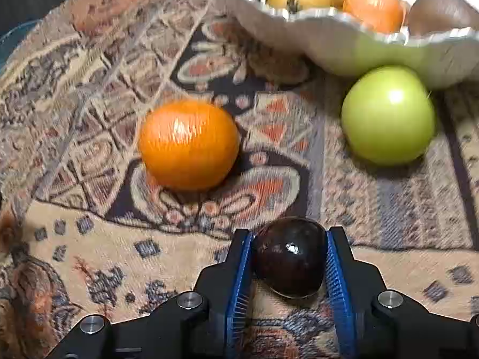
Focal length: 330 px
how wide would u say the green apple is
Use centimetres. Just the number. 4.5
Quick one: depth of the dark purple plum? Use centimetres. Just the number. 10.5
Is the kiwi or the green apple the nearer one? green apple
